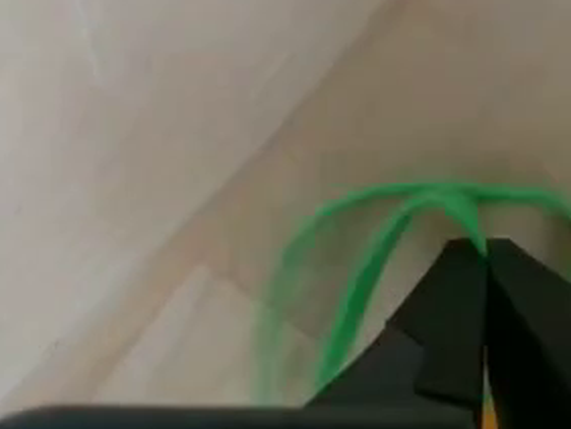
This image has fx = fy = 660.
range to the point at (470, 249): 0.099 meters.
the point at (143, 200) / the point at (277, 137) distance: 0.025 meters.
the point at (498, 98) camera distance: 0.100 meters.
distance between the point at (261, 106) and the point at (511, 228): 0.046 meters.
sensor-to-point at (277, 137) distance: 0.108 meters.
the point at (261, 106) observed depth: 0.106 meters.
